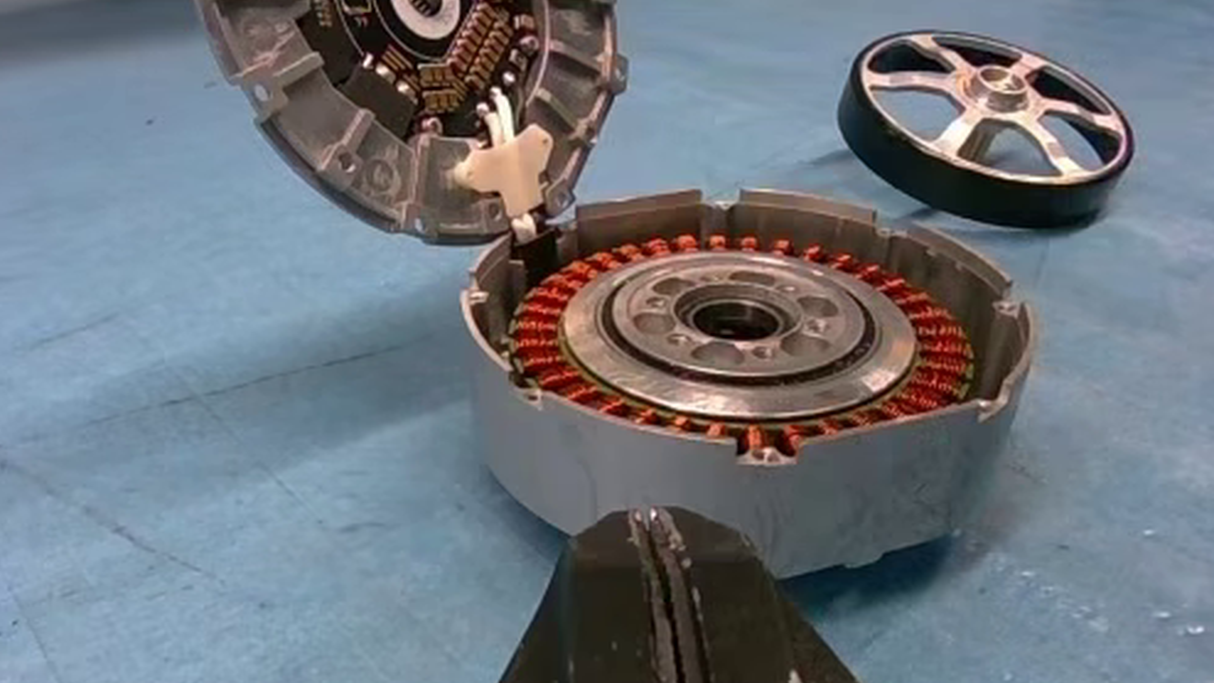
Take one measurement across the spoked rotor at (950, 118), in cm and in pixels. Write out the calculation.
Real span: about 8.0 cm
Endpoints: (847, 84), (1122, 176)
Span in the image = sqrt((1122 - 847)^2 + (176 - 84)^2) = 290 px
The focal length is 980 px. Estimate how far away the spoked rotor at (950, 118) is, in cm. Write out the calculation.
Depth = focal length * real span / span in the image = 980 * 8.0 / 290 = 27.0 cm
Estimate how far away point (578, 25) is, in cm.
19.2
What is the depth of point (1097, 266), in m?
0.249
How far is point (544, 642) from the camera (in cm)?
7.9
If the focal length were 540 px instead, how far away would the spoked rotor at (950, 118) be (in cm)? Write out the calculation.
Depth = focal length * real span / span in the image = 540 * 8.0 / 290 = 14.9 cm
